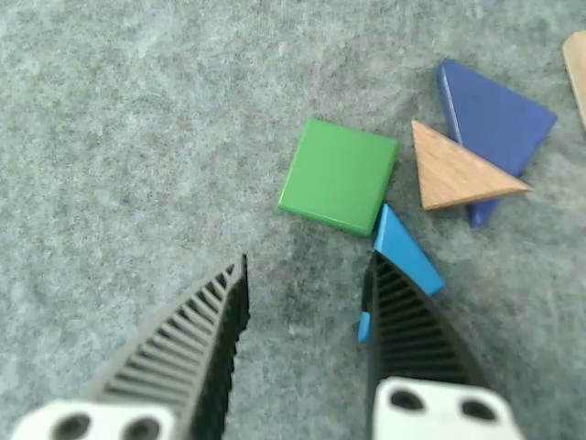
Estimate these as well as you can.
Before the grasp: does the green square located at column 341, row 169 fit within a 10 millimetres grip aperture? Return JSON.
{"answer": false}
